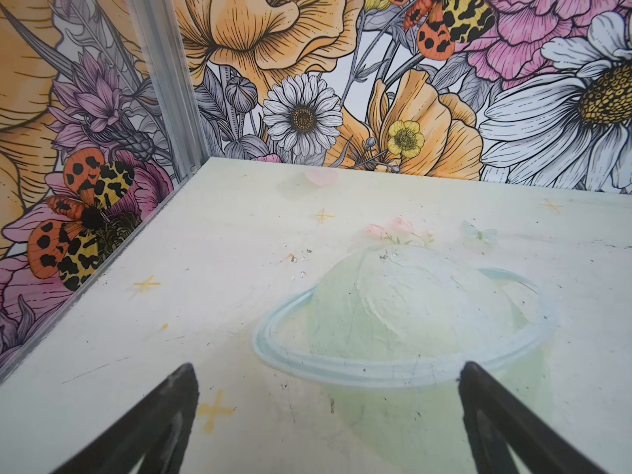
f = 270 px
Input: How much distance lies between the spot at pixel <465, 322> and the spot at pixel <151, 227>, point to point (mm)? Digits only.
Output: 343
Input: What distance separates the spot at pixel <98, 150> from the spot at pixel <15, 17> (mm)? Digits only.
Output: 117
Input: What depth would a depth sensor at the camera report for the spot at pixel <98, 150> (mm)? Digits only.
Output: 317
Input: Tell me the distance between the camera and the spot at pixel <555, 44>. In mm, please. Digits only.
Output: 316
Input: What depth would a depth sensor at the camera report for the spot at pixel <465, 322> (mm)? Digits only.
Output: 231
Input: Is the spot at pixel <151, 227> less than 140 millimetres away from where the picture was taken?
Output: No.
